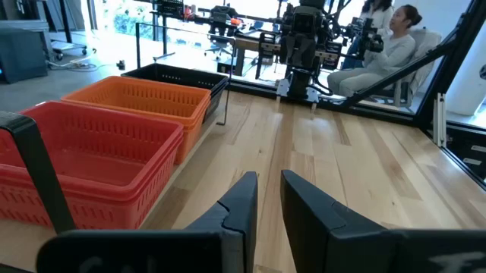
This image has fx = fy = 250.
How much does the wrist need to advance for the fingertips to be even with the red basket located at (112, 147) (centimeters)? 17.0
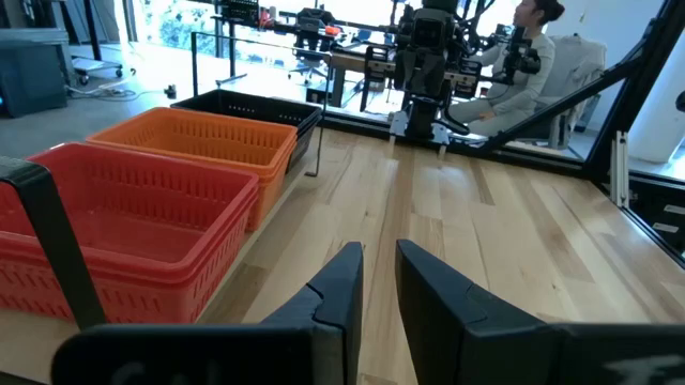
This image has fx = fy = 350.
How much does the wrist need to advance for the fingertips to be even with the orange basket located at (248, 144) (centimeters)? 26.9
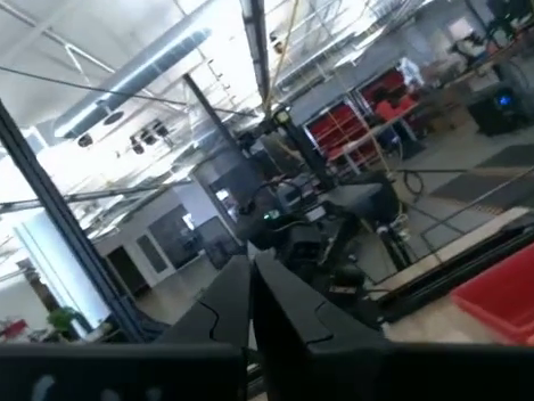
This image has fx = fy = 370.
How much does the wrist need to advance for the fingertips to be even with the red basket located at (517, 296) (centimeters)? 24.9
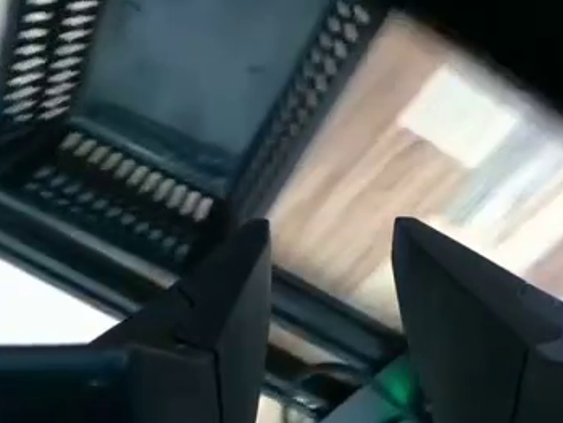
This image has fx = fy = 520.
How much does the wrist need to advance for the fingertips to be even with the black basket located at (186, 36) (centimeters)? 13.3
